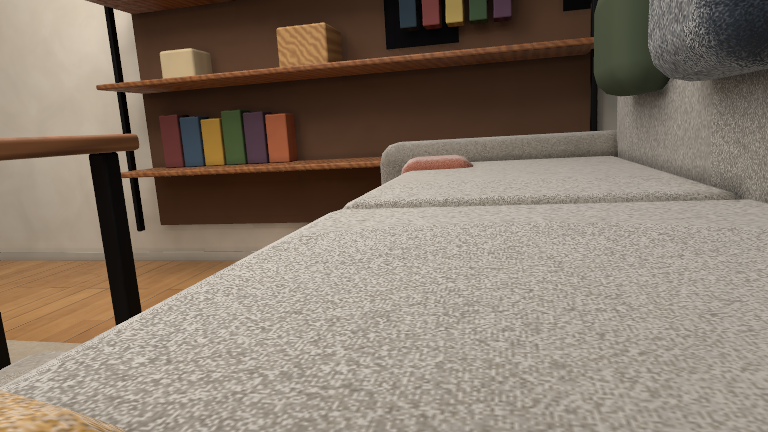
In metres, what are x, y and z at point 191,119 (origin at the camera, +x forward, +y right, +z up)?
(2.999, -1.151, 0.577)

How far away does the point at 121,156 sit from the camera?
131.72 inches

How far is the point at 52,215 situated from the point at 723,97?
3.965m

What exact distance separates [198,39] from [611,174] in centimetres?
256.7

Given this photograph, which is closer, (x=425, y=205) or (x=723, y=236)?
(x=723, y=236)

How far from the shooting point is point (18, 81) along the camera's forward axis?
342.2cm

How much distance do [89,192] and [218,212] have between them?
3.309 feet

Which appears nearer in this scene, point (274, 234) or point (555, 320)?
point (555, 320)

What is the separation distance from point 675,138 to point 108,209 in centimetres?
163.7

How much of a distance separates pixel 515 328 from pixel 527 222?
449 millimetres

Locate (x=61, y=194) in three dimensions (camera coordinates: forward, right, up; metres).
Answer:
(3.511, -2.258, 0.151)

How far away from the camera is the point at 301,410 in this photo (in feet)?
1.013

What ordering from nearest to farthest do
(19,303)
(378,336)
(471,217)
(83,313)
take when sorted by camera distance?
(378,336) < (471,217) < (83,313) < (19,303)

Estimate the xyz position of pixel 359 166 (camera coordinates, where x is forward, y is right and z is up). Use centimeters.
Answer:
(255.3, -12.5, 25.2)

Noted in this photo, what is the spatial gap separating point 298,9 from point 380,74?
23.82 inches

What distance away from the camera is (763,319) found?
1.308ft

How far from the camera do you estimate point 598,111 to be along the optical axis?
2.641 meters

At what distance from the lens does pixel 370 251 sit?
702 mm

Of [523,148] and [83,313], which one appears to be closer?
[523,148]

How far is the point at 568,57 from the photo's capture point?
101.96 inches

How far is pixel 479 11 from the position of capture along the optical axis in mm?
2530

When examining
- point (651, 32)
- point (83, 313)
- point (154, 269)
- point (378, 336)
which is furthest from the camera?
point (154, 269)

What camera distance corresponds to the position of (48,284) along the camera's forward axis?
298.3 cm
